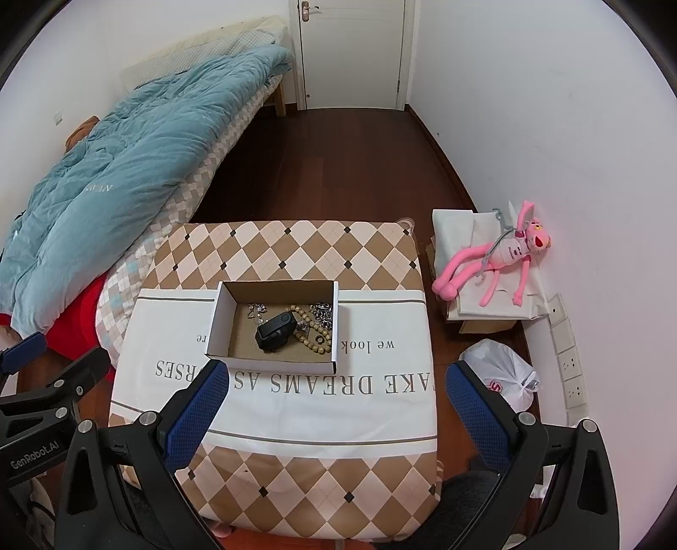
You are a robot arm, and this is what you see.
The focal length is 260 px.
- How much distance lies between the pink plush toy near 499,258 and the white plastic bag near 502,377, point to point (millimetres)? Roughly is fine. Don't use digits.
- three hundred seventy millimetres
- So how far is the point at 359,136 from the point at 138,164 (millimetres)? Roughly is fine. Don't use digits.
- one thousand four hundred ninety-nine millimetres
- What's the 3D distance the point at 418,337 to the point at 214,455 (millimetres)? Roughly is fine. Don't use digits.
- three hundred seventy millimetres
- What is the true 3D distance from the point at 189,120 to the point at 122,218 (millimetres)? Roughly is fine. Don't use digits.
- three hundred ninety-four millimetres
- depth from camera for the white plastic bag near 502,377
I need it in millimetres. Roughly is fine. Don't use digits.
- six hundred sixteen millimetres
